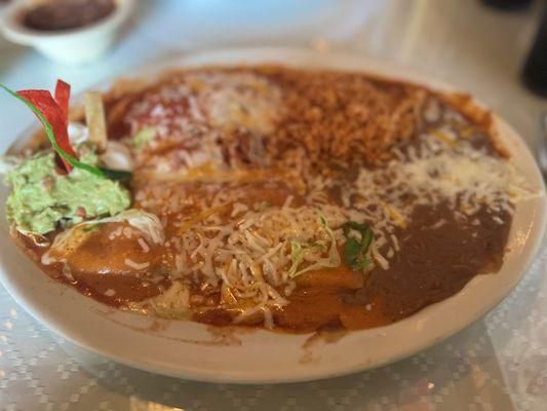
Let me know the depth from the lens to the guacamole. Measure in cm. 40.9 cm.
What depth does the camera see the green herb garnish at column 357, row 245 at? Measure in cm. 38.6 cm.
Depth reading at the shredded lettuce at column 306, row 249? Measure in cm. 38.1 cm.
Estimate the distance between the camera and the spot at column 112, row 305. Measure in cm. 37.2 cm.
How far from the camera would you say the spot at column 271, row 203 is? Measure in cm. 41.3 cm.
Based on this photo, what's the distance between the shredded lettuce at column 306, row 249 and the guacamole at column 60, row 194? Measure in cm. 14.3 cm.
